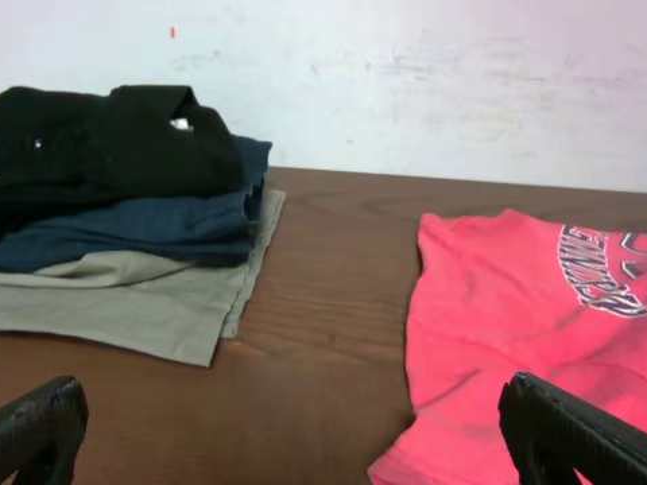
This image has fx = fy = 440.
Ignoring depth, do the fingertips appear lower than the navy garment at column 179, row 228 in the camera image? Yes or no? Yes.
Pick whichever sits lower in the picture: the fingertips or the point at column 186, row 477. The point at column 186, row 477 is lower in the picture.
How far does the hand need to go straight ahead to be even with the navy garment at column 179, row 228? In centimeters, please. Estimated 24.5 cm.
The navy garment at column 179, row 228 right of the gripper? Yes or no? no
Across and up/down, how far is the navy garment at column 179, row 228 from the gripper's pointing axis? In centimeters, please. It's 9.2 cm to the left and 7.0 cm down in the gripper's frame.
